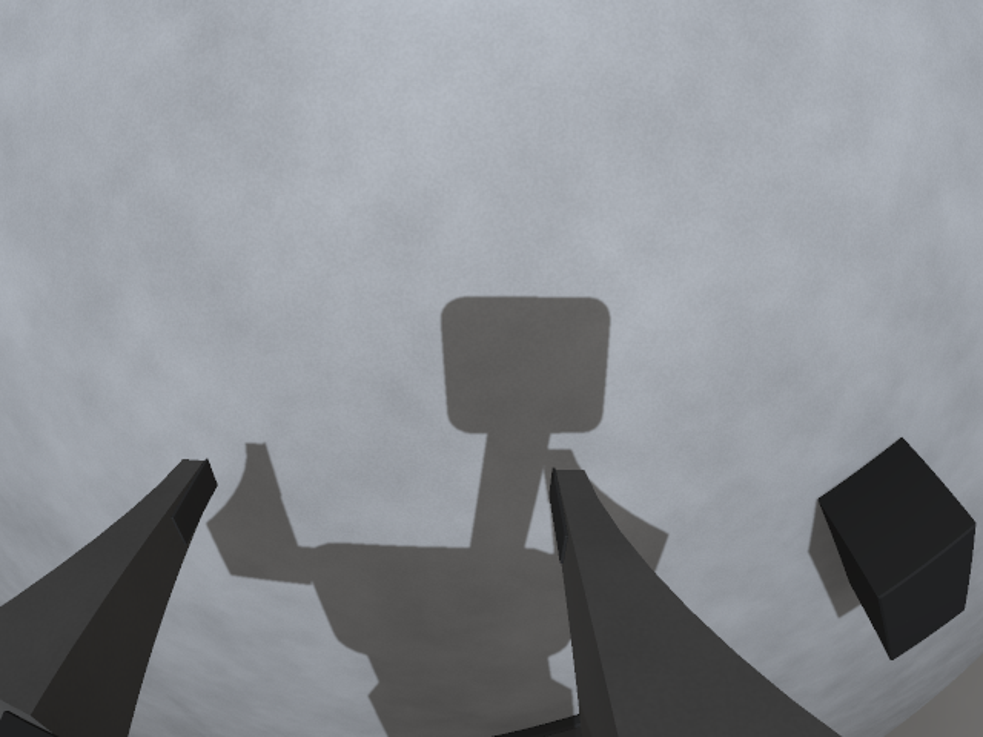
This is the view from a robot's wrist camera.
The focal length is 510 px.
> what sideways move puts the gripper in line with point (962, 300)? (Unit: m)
Right: 0.182m.
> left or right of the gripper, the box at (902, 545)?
Right.
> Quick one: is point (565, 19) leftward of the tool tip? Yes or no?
No.
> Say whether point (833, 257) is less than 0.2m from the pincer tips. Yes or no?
Yes.
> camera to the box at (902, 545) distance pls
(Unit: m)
About 0.118m.
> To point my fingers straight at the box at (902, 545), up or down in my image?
Down.
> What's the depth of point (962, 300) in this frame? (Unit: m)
About 0.116m.
